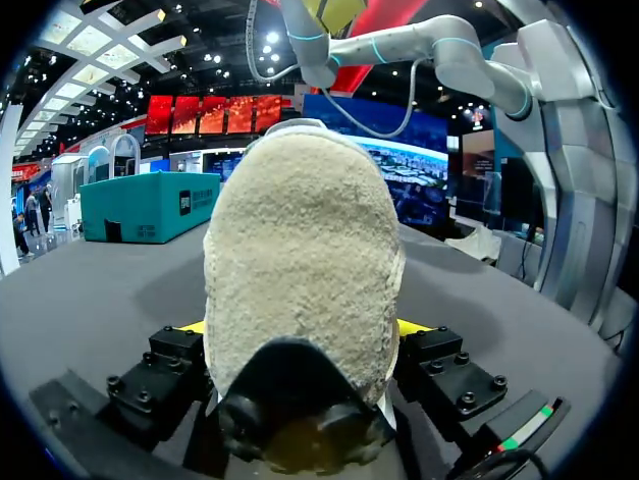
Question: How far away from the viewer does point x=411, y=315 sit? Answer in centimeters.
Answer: The camera sees point x=411, y=315 at a depth of 17.9 centimeters.

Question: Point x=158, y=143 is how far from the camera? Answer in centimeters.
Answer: The estimated depth of point x=158, y=143 from the camera is 400.6 centimeters.

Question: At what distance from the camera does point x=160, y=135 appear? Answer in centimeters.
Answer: Along the camera's viewing axis, point x=160, y=135 is 396.3 centimeters out.

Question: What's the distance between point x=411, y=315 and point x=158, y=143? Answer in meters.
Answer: Point x=411, y=315 and point x=158, y=143 are 6.267 meters apart.

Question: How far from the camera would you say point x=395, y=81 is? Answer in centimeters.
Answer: Point x=395, y=81 lies at roughly 368.6 centimeters from the camera.

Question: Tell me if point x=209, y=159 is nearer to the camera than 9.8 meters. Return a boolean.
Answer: True

